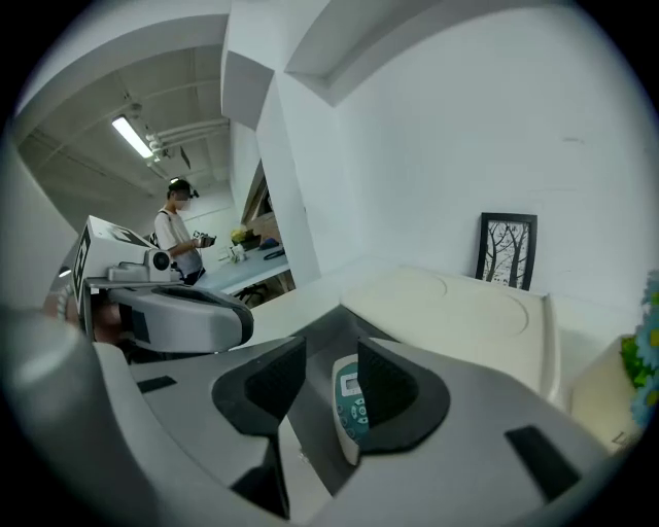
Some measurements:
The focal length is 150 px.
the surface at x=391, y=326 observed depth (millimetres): 151
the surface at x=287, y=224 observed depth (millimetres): 644
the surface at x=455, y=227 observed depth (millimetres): 296
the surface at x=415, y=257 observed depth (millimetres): 413
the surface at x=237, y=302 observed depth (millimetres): 100
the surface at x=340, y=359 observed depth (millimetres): 170
